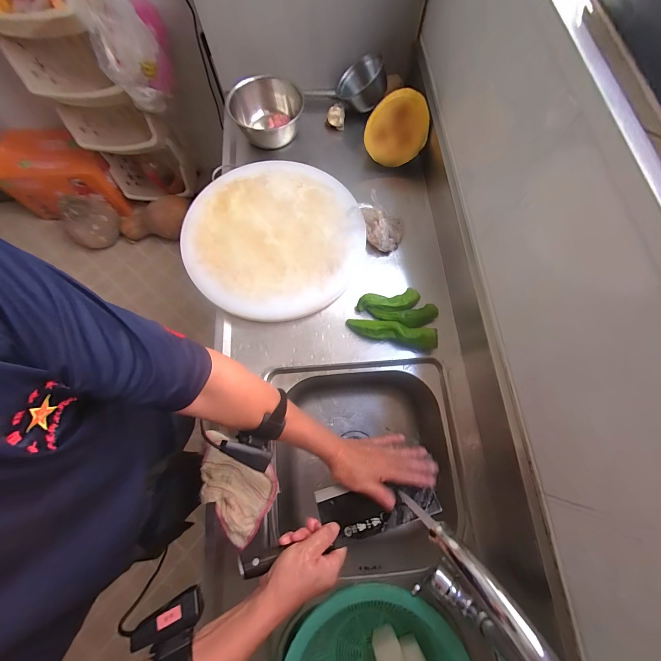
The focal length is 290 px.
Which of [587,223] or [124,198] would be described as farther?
[124,198]

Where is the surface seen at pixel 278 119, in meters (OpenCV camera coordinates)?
(-0.145, -0.583, 0.814)

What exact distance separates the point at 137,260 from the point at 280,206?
1253 mm

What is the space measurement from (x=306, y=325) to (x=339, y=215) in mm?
265

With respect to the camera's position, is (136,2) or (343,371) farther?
(136,2)

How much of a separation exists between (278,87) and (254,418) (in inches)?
32.77

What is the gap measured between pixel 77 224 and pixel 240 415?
63.59 inches

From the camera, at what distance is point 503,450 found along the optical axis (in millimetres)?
610

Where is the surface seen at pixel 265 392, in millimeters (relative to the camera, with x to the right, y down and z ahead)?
(-88, 85, 402)

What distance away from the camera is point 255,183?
73.3 cm

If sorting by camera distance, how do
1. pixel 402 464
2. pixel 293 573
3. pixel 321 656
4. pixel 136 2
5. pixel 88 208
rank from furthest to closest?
1. pixel 88 208
2. pixel 136 2
3. pixel 321 656
4. pixel 402 464
5. pixel 293 573

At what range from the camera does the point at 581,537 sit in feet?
1.31

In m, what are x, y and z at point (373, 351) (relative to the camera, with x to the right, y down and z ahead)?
(0.092, 0.044, 0.625)

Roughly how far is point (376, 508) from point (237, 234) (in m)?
0.61

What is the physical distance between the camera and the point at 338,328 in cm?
64.1

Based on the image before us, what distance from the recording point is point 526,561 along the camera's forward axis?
1.703ft

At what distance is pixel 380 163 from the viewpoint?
2.444 ft

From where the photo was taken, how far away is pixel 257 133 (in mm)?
744

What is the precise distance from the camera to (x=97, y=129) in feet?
4.19

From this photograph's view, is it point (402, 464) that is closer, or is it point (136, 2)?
point (402, 464)

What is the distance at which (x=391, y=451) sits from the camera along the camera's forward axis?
0.51m

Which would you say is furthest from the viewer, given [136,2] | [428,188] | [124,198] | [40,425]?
[124,198]

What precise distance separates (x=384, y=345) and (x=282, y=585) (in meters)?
0.42
